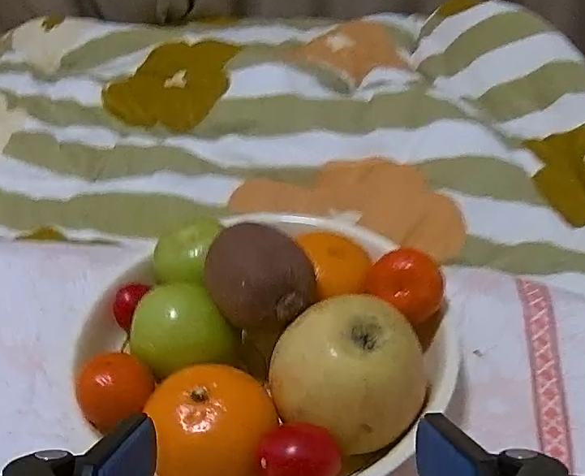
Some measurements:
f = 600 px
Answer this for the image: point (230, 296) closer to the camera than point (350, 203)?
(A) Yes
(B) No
(A) Yes
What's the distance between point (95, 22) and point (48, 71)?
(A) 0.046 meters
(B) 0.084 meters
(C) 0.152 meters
(C) 0.152 meters
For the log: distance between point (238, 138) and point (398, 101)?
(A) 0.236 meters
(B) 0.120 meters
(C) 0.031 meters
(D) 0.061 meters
(A) 0.236 meters
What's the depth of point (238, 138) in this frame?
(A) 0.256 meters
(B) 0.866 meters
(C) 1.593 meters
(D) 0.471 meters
(B) 0.866 meters
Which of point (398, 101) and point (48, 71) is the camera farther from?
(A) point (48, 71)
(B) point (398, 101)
(A) point (48, 71)
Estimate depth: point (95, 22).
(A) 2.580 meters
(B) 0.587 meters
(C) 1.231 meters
(C) 1.231 meters
